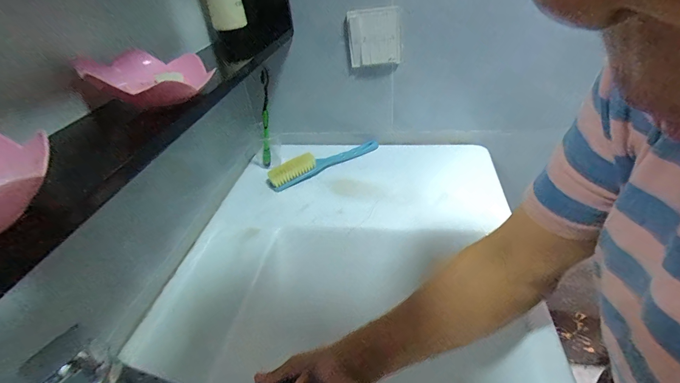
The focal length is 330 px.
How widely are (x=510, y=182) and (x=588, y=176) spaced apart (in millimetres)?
470

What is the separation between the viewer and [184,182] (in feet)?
1.80

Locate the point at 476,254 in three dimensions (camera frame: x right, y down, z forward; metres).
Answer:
(0.139, 0.065, 0.333)

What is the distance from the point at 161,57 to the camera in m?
0.52

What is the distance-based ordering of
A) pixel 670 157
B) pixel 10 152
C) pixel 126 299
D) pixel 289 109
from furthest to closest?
pixel 289 109 → pixel 126 299 → pixel 10 152 → pixel 670 157

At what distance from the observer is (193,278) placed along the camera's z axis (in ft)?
1.47

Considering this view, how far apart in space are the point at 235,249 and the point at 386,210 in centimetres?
24.3

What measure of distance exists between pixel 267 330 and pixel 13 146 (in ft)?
1.13

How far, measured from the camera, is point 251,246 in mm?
498

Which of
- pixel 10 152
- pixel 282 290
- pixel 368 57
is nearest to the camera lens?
pixel 10 152

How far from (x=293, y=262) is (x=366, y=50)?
37.8cm

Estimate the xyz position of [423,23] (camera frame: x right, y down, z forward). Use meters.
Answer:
(0.141, -0.283, 0.552)

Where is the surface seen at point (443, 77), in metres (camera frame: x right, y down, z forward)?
(0.194, -0.213, 0.612)

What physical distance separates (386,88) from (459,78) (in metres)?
0.14

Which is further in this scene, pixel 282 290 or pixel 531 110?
pixel 531 110

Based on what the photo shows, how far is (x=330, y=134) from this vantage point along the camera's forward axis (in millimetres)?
680

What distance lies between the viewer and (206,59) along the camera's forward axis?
0.46 m

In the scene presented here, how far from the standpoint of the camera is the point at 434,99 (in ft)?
2.08

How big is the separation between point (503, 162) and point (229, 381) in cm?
60.7

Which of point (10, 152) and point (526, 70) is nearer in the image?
point (10, 152)

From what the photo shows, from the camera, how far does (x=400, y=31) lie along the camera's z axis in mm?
549

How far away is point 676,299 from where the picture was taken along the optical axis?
0.551ft
